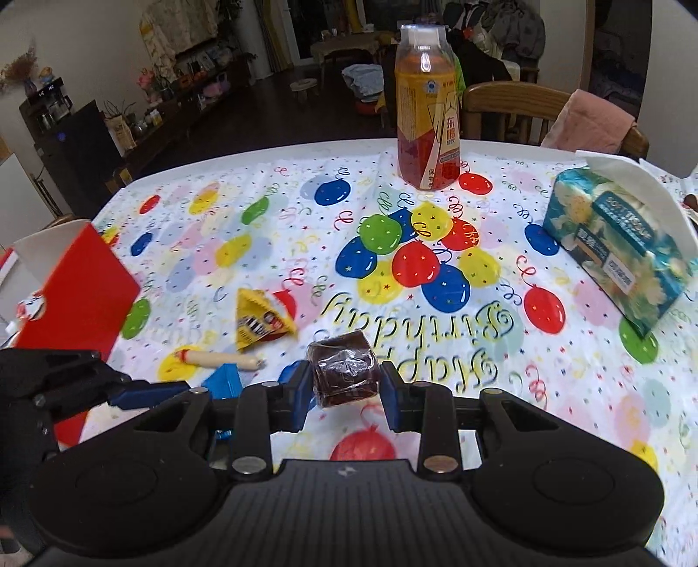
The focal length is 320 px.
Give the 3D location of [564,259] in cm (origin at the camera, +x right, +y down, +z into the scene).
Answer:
(20.8, -3.0, 25.9)

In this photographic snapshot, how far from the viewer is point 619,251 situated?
19.5 cm

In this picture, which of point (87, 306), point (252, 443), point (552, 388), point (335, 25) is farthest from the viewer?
point (335, 25)

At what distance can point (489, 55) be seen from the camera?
4.072 ft

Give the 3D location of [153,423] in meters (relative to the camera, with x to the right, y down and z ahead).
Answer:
(-0.050, 0.035, 0.070)

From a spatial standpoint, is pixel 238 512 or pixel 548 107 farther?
pixel 548 107

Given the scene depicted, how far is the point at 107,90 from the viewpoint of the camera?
180.7cm

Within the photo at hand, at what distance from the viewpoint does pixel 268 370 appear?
0.24m

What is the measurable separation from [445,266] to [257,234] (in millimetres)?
200

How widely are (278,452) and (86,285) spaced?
0.24 m

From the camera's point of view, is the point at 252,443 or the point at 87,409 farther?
the point at 87,409

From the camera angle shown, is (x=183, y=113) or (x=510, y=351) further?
(x=183, y=113)

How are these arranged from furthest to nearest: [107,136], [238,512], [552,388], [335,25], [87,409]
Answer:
[335,25], [107,136], [552,388], [87,409], [238,512]

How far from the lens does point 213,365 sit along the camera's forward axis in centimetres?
24.6

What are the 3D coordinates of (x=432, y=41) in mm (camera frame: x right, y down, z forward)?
(82, -233, 231)

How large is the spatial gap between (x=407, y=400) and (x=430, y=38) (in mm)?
307

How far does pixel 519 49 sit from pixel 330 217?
1767mm

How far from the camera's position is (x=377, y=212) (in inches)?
13.09

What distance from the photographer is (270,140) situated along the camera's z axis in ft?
7.21

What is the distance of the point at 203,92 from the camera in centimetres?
282.0

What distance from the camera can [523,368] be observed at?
0.21m

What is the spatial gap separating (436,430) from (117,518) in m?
0.07

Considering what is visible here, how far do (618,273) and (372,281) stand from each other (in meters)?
0.22
